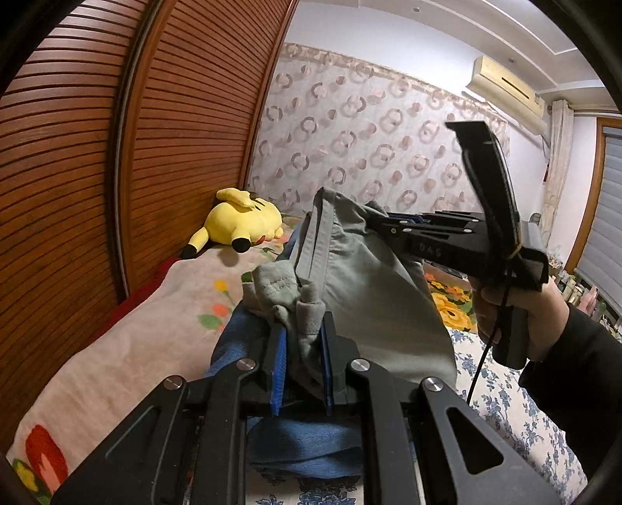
Input: Give the pixel coordinates of the bed. It may not be in the frame, in which case answer missing.
Output: (x=128, y=342)
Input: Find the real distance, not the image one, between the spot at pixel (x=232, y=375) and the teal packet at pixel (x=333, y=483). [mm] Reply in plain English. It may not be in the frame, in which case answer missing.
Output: missing
